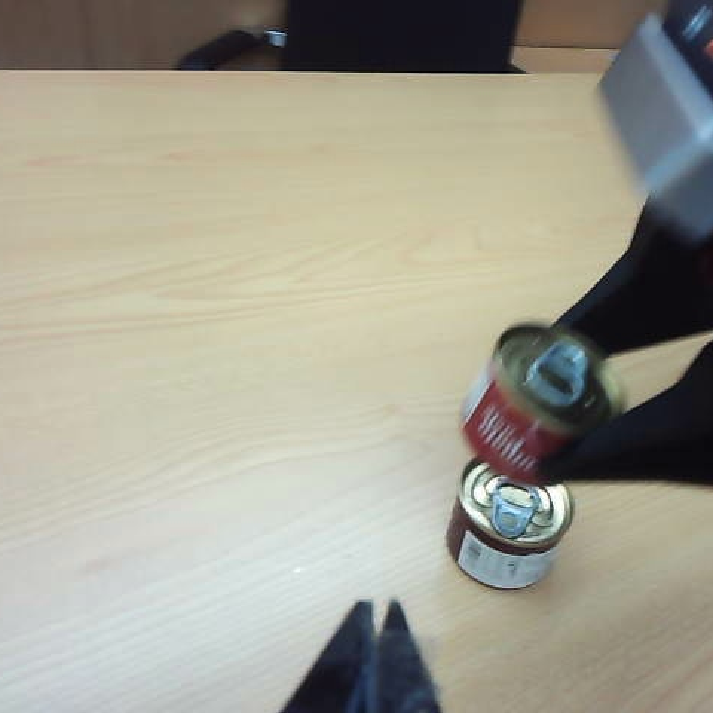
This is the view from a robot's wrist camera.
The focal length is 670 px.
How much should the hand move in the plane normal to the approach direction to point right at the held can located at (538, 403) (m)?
The gripper should go 0.044 m right and 0.062 m down.
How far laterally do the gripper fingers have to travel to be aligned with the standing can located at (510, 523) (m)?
Around 0.038 m right.
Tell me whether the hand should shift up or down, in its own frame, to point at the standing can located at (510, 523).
Move the gripper down.
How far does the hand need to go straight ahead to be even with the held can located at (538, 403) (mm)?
155 mm more.
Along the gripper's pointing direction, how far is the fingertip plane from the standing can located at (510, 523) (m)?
0.165 m forward.
